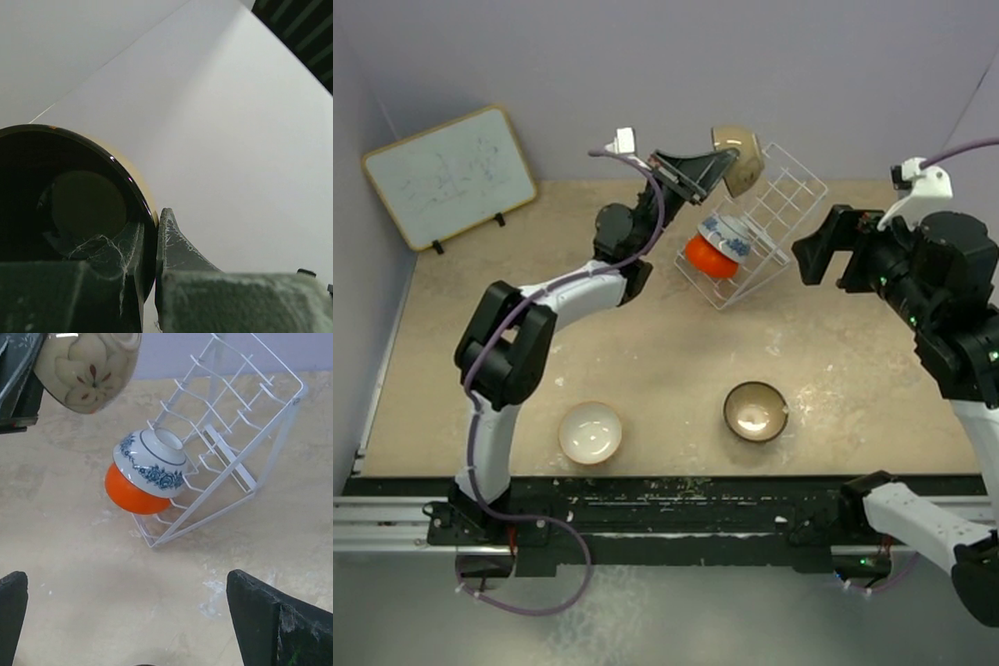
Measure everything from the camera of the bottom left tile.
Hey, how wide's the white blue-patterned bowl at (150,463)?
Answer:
0.107 m
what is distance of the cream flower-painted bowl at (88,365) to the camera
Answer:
0.254 m
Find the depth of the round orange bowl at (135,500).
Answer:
0.480 m
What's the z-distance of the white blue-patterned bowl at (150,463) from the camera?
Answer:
0.446 m
